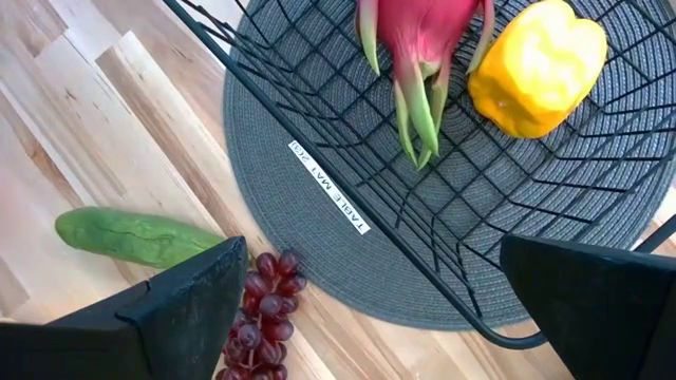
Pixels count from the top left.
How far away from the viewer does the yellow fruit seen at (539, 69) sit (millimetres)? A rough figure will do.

around 212 mm

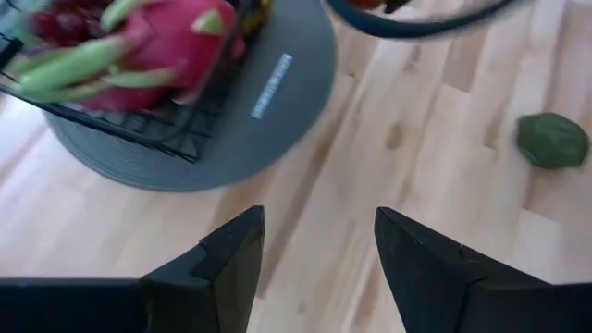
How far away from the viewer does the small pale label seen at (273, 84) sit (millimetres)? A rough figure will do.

around 366 mm

